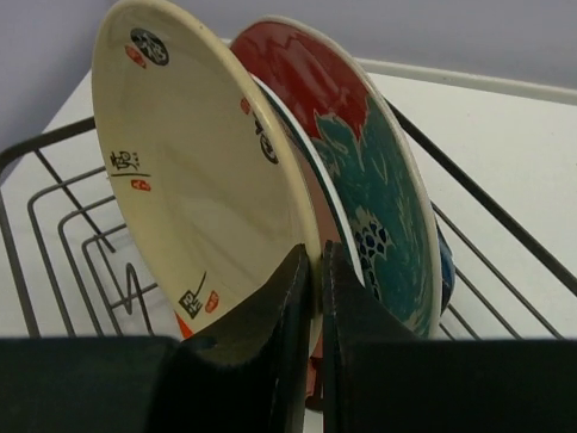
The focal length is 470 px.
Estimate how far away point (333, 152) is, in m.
0.242
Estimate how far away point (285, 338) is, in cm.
9.7
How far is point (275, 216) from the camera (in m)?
0.181
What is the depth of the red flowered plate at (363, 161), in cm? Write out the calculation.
Real size: about 15.3 cm
Opposite edges: (275, 16), (442, 310)
Apparent size = sqrt((442 - 275)^2 + (310 - 16)^2) = 338 px
Distance from the camera = focal length * real size / apparent size = 470 * 15.3 / 338 = 21.3 cm
